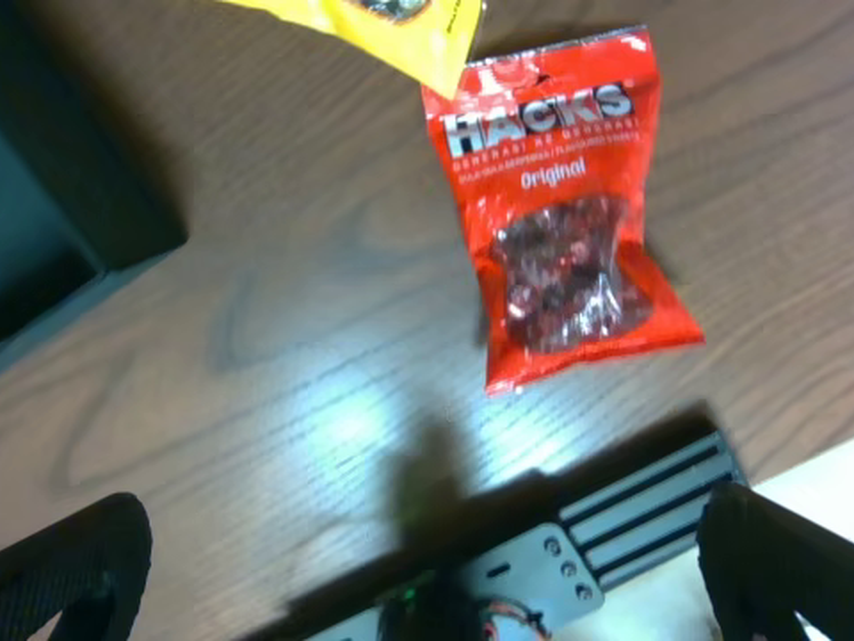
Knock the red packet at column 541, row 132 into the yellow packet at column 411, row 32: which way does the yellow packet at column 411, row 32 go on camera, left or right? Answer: Left.
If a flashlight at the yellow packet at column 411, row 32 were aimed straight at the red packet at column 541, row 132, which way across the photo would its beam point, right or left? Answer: Right.
